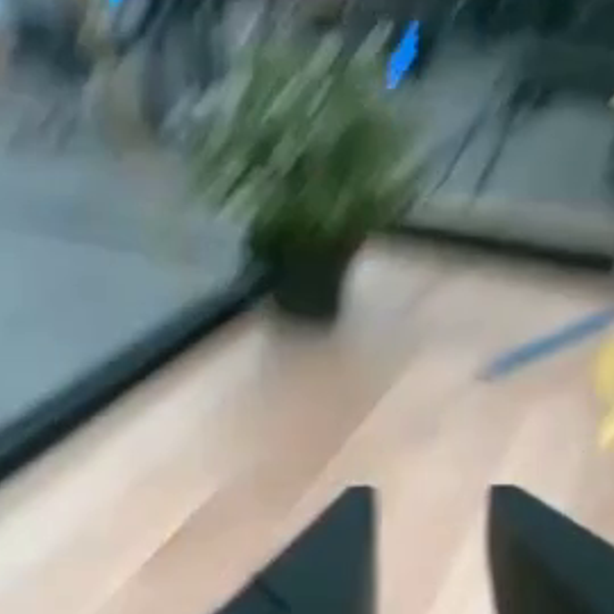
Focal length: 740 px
the potted plant span across	5 inches
